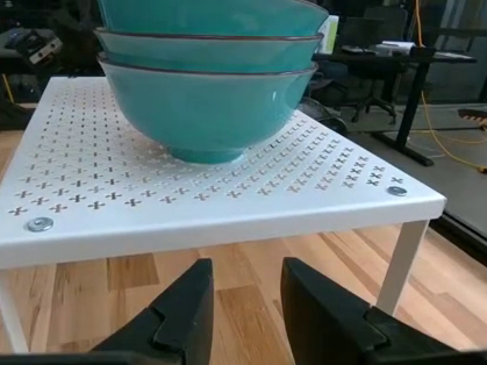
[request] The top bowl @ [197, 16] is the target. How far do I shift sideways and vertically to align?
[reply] left 19 mm, then up 76 mm
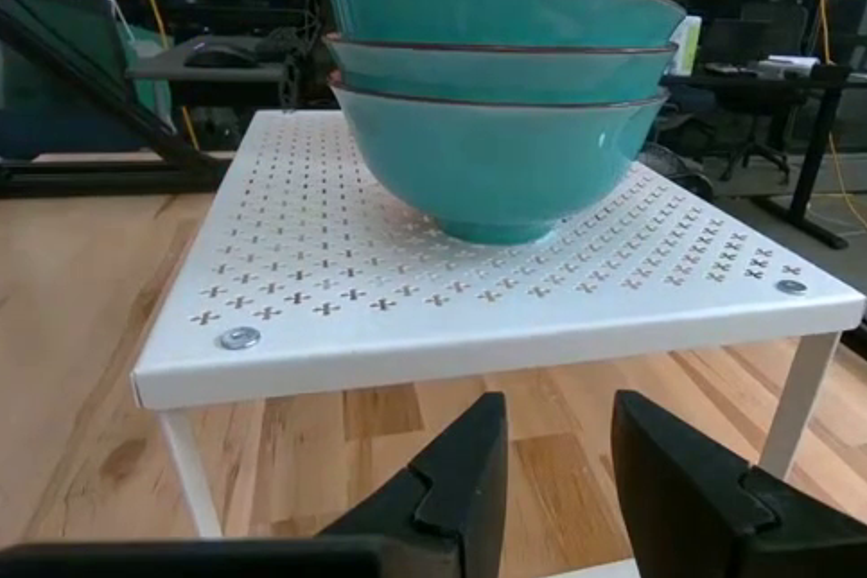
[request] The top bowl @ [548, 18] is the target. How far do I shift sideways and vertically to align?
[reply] left 1 mm, then up 76 mm
